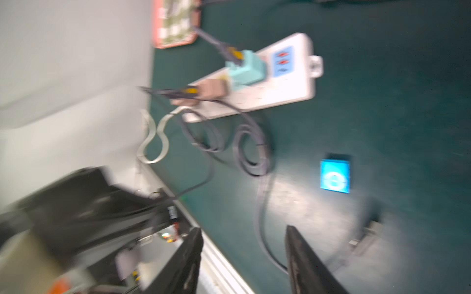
Question: State the distance between the gripper fingertips and the white power strip near (x=293, y=65).
Answer: 21.2 cm

